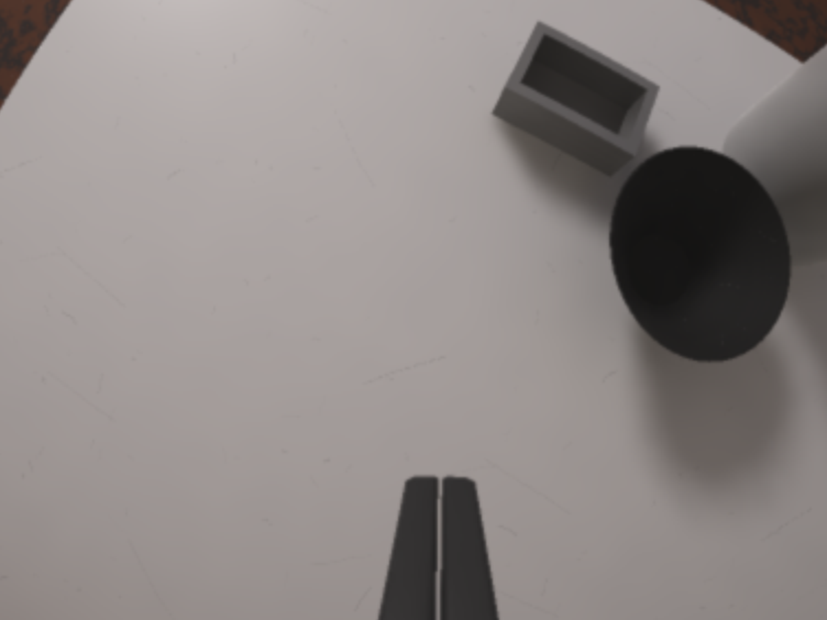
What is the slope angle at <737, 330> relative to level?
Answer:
60°
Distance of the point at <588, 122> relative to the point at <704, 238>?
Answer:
10.3 cm
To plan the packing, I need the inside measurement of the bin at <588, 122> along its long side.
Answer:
7.0 cm
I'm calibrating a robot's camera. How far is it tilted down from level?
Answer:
82°
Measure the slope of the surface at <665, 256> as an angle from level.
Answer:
0°
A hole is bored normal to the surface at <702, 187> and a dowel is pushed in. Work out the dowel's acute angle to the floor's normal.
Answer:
59°
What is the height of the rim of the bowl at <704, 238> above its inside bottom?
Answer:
5.7 cm
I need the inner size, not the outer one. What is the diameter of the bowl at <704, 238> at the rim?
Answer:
11.4 cm
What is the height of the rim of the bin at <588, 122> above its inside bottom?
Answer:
3.1 cm
